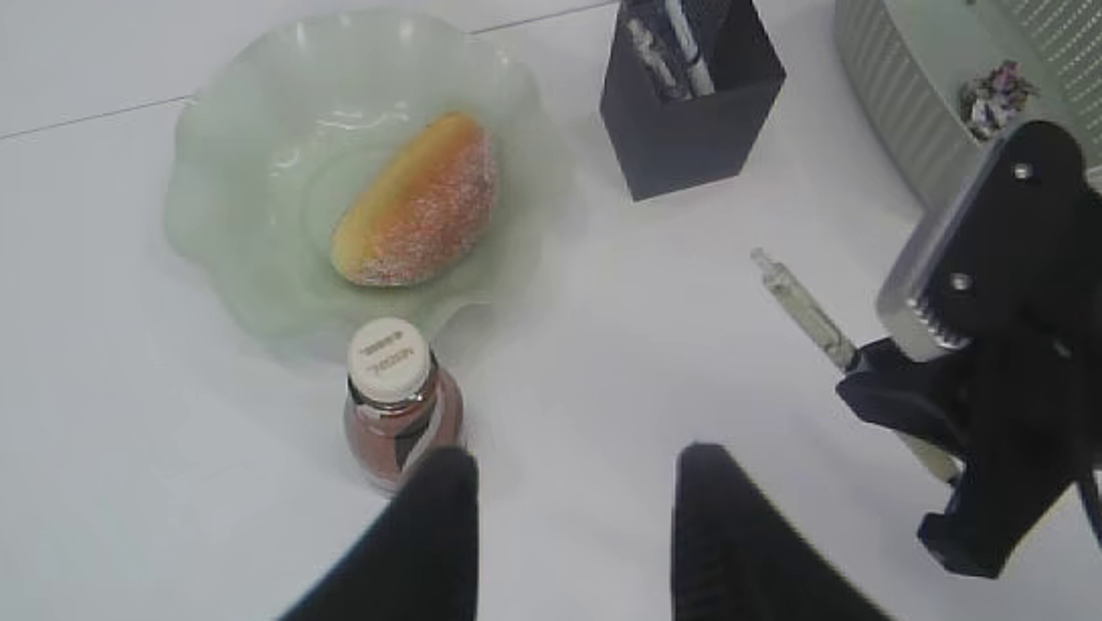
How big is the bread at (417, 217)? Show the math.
Real size ≈ 10.8 cm
Edges: (354, 281), (490, 145)
Apparent size = sqrt((490 - 354)^2 + (281 - 145)^2) = 192 px
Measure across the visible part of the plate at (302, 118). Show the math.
Real size ≈ 21.7 cm
Edges: (172, 176), (566, 170)
Apparent size = sqrt((566 - 172)^2 + (176 - 170)^2) = 394 px
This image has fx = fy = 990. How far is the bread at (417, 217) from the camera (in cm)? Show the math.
Depth = focal length * real size / apparent size = 990 * 10.8 / 192 = 55.7 cm
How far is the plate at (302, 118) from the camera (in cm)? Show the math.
Depth = focal length * real size / apparent size = 990 * 21.7 / 394 = 54.5 cm
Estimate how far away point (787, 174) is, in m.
0.625
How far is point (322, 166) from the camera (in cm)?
60.8
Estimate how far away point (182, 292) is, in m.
0.571
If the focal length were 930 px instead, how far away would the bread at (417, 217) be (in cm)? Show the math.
Depth = focal length * real size / apparent size = 930 * 10.8 / 192 = 52.3 cm
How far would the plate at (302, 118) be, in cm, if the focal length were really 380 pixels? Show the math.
Depth = focal length * real size / apparent size = 380 * 21.7 / 394 = 20.9 cm
